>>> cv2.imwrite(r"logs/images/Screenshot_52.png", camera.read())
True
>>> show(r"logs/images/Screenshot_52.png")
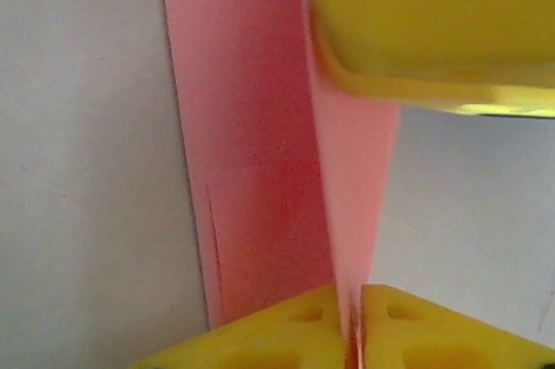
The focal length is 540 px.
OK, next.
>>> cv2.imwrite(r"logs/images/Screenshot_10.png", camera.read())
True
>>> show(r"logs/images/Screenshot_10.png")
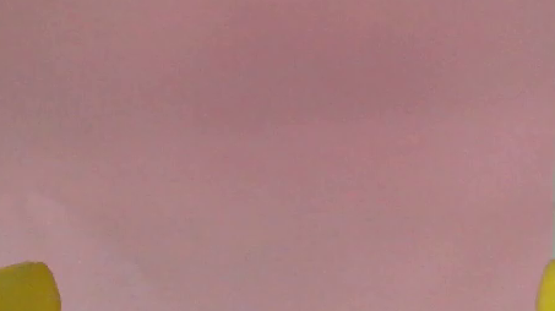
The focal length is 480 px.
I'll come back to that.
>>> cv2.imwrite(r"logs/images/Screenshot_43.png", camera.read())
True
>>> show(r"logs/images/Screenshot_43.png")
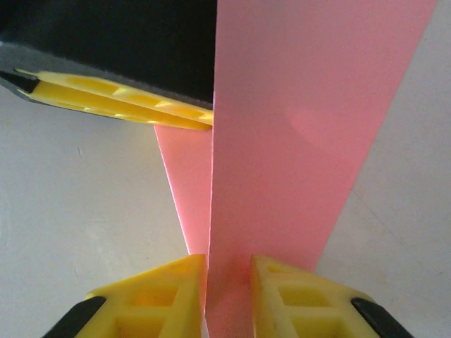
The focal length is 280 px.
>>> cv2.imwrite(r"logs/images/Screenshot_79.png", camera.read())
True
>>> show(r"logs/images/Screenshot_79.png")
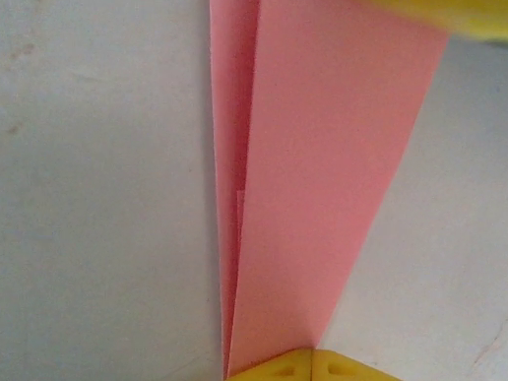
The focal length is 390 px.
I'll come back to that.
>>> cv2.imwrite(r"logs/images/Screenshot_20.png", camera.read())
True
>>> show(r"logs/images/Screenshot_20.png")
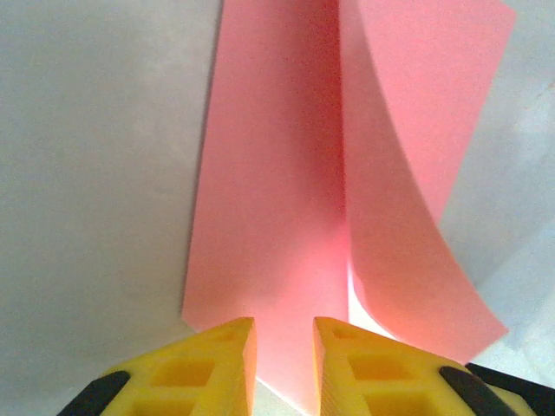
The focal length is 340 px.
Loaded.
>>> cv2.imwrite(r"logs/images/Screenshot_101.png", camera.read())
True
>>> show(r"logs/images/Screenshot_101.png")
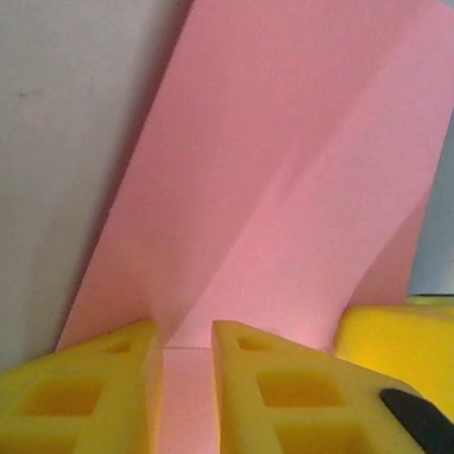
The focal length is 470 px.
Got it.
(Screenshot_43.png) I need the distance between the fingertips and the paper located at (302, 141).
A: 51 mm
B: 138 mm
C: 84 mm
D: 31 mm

A

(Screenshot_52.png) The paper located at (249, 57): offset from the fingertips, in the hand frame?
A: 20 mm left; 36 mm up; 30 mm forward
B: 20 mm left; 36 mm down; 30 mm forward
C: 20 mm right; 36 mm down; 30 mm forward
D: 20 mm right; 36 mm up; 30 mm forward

A

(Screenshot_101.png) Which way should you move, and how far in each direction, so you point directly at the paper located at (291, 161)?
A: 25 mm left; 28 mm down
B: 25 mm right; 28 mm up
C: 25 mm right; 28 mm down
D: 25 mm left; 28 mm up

B

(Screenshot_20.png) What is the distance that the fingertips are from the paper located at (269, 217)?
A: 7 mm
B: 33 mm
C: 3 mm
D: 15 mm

B

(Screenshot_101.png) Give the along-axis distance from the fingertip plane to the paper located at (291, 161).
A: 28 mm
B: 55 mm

A

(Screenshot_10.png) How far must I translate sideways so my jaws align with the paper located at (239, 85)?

15 mm left

